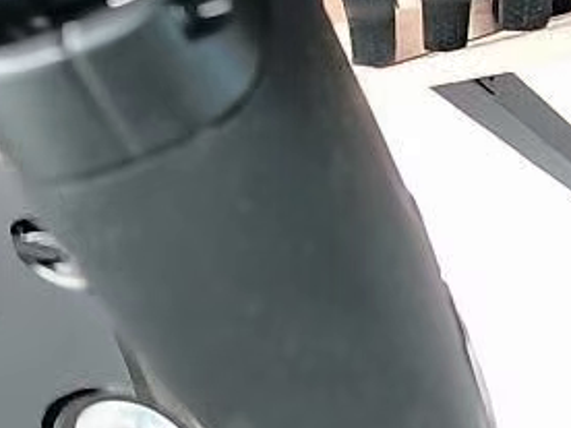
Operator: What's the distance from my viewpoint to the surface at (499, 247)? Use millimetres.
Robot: ~574 millimetres
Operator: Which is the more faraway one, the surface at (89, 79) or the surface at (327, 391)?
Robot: the surface at (327, 391)
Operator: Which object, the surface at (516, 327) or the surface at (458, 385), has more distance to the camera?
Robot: the surface at (516, 327)
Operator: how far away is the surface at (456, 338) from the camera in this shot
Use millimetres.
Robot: ~84 millimetres
